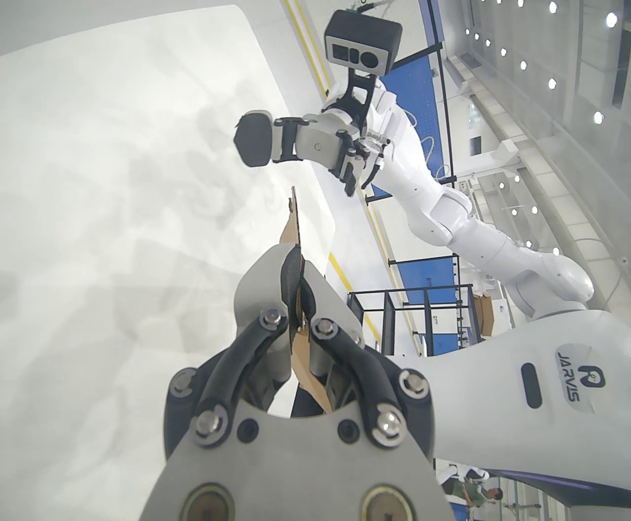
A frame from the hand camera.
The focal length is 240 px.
Question: Give the depth of the surface at <173, 80> relative to the camera.
Answer: The camera is separated from the surface at <173, 80> by 11.8in.

Question: Which is nearer in depth, the surface at <470, 23> or the surface at <533, 35>?
Answer: Between the surface at <470, 23> and the surface at <533, 35>, the one more in the foreground is the surface at <533, 35>.

Question: From the surface at <173, 80>, how far is the surface at <145, 434>?
Answer: As the crow flies, the surface at <173, 80> to the surface at <145, 434> is 16.7in.

Question: How far does the camera sit from the surface at <82, 345>?
Answer: The distance from the camera to the surface at <82, 345> is 7.6in.

Question: depth from camera for the surface at <546, 313>
Answer: The surface at <546, 313> has a depth from the camera of 17.7in.

Question: Estimate the camera's range to the surface at <145, 434>.
Answer: The camera sees the surface at <145, 434> at a depth of 8.9in.

Question: What's the distance to the surface at <304, 292> from the camera position?
Answer: The surface at <304, 292> has a depth from the camera of 4.4in.

